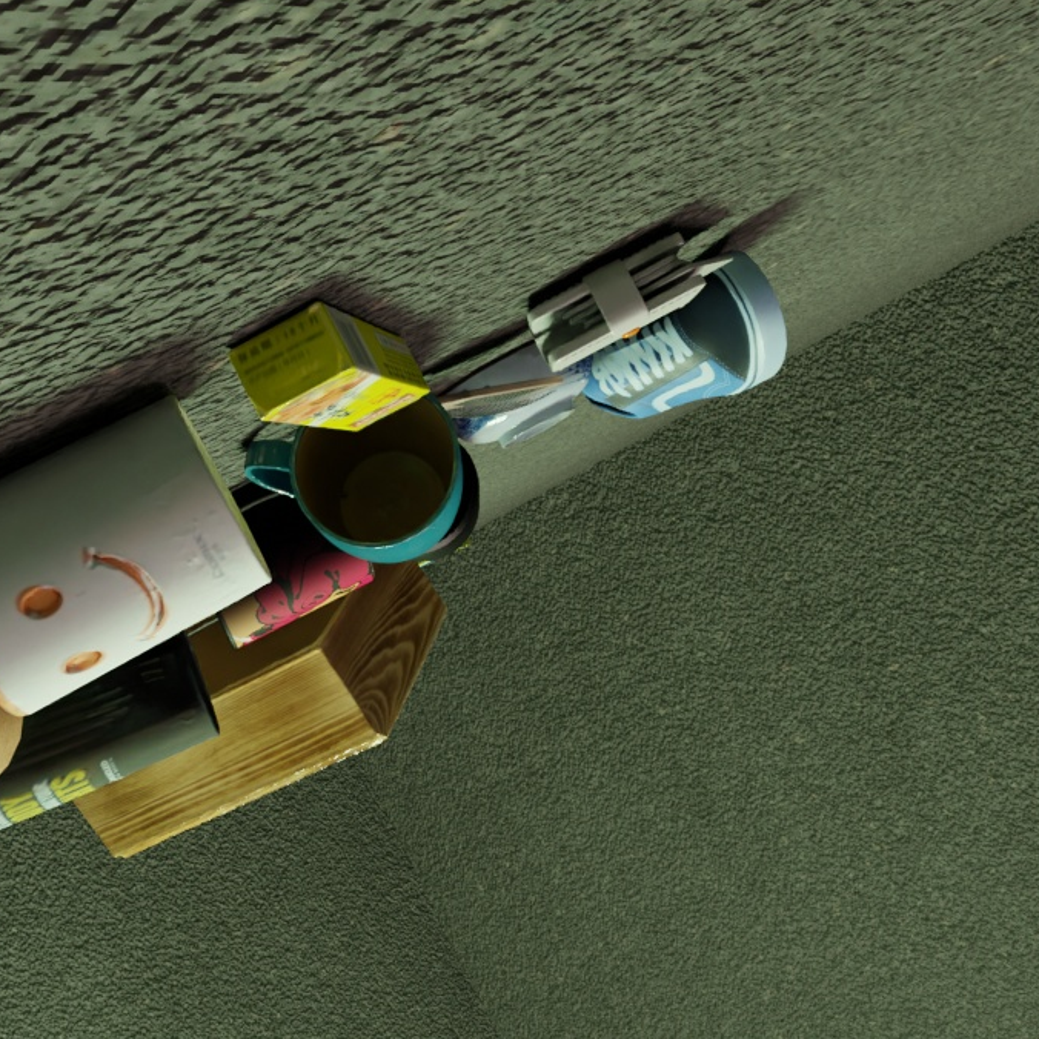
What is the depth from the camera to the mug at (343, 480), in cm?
71.9
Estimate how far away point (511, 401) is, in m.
0.878
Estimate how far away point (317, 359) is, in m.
0.554
